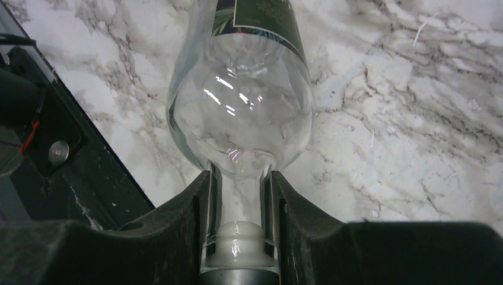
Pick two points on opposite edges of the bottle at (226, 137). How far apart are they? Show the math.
Actual span ~ 7.8 cm
Opposite edges: (172, 137), (309, 137)
Apparent span = 309 - 172 = 137 px
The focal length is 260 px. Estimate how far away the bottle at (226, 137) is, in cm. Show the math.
Depth = focal length * actual span / apparent span = 260 * 7.8 / 137 = 14.8 cm
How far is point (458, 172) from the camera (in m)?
0.21
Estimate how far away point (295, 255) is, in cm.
6.5
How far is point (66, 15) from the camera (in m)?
0.36
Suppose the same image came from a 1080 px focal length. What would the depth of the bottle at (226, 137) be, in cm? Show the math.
Depth = focal length * actual span / apparent span = 1080 * 7.8 / 137 = 61.5 cm
